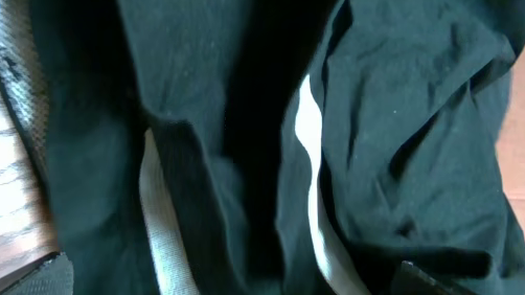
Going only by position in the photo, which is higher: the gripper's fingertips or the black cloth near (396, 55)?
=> The black cloth near (396, 55)
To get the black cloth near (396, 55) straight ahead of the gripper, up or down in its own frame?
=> Up
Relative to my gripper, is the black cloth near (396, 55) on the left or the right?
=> Right
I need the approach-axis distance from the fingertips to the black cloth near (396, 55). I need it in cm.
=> Roughly 8.2 cm
